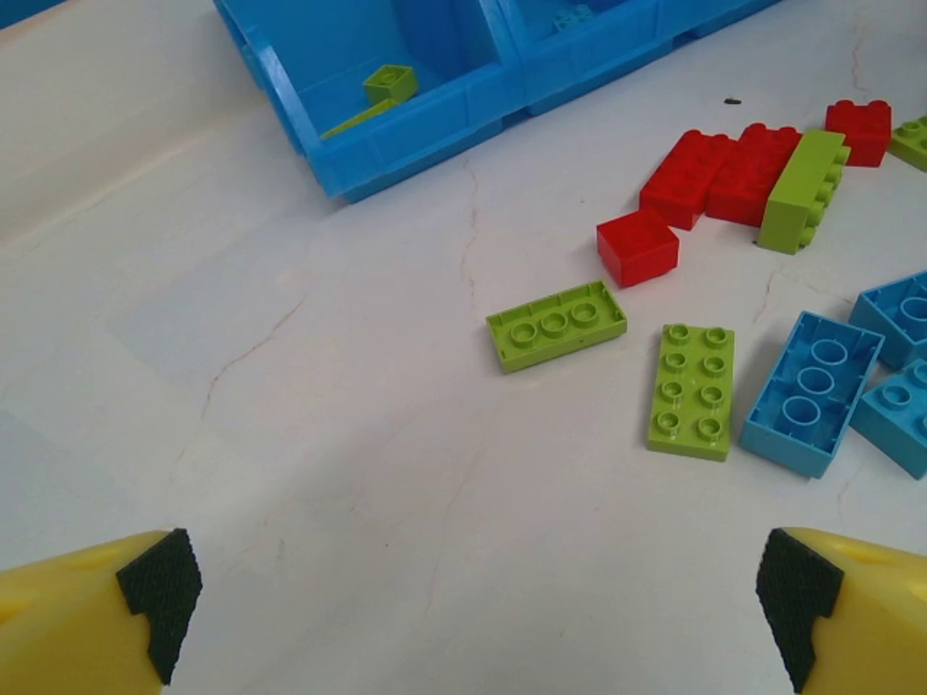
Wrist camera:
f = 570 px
**Would a rightward swipe starting at the small green brick at (813, 174), as seen by the camera, head toward the lime green brick at (394, 83)?**
no

**If the lime green brick at (394, 83) stays put and the small green brick at (813, 174) is nudged so they touch, which way is the small green brick at (813, 174) nudged, left or right, as the camera sees it?**
left

